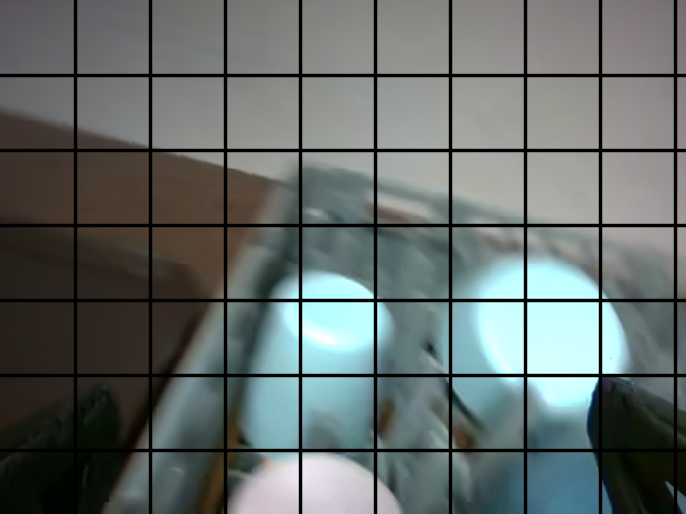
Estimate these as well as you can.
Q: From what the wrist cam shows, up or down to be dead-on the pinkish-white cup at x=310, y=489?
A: down
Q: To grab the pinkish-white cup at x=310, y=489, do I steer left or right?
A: left
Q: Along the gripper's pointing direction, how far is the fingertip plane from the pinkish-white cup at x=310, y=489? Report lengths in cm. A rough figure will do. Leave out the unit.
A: 4
